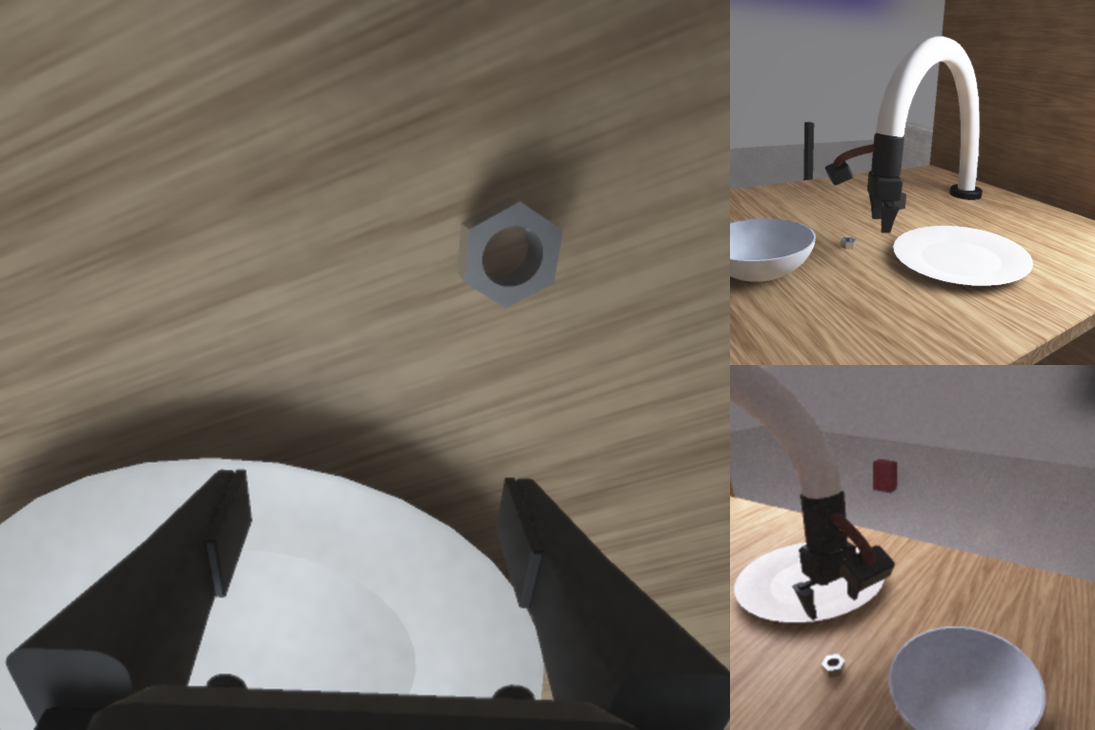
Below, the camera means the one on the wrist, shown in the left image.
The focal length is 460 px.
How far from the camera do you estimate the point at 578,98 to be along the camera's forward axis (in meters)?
0.125

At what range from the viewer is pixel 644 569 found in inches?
7.65

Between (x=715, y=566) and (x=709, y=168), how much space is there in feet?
0.531

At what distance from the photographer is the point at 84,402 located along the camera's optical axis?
0.167 metres

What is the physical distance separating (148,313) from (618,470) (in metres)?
0.178

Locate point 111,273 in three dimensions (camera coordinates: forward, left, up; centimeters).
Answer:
(14.7, 8.1, 2.9)

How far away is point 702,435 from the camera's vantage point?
0.167m

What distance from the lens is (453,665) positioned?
20.8cm

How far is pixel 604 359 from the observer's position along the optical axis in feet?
0.510

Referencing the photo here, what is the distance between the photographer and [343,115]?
128 mm

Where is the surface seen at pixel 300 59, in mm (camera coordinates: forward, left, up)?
(122, 17, 81)

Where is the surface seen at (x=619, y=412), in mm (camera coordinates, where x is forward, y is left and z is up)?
(164, -91, -17)

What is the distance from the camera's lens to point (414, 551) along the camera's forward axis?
0.175 m

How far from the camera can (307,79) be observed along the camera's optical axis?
124 mm

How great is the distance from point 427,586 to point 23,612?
0.170m
